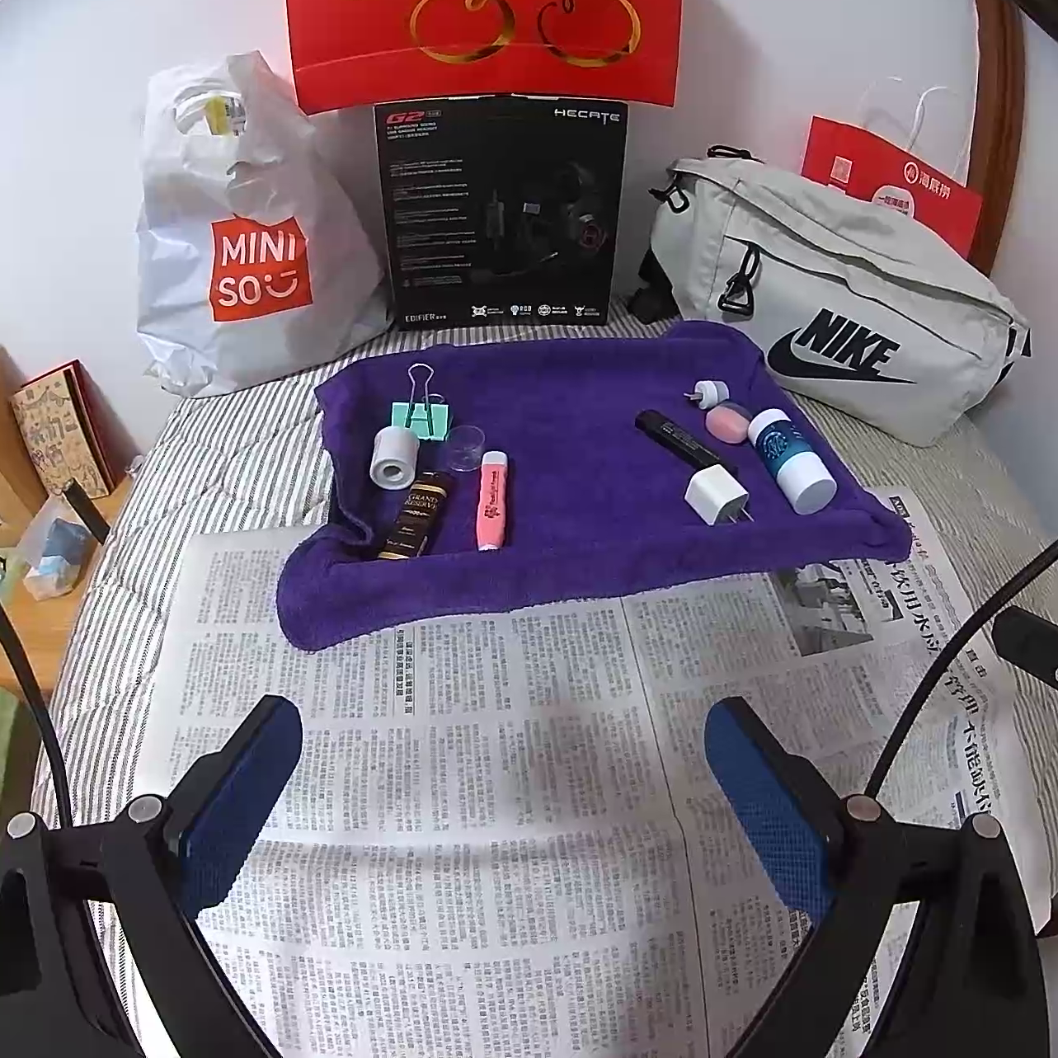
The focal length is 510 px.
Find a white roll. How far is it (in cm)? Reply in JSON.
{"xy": [394, 445], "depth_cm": 30.8}
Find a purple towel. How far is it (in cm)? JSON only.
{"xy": [600, 519], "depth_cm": 30.2}
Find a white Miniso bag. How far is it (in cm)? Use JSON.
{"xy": [261, 274], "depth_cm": 31.2}
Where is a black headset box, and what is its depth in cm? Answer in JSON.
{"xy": [500, 189], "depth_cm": 35.0}
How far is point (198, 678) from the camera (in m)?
0.240
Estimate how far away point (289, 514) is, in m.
0.319
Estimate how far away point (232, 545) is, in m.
0.296
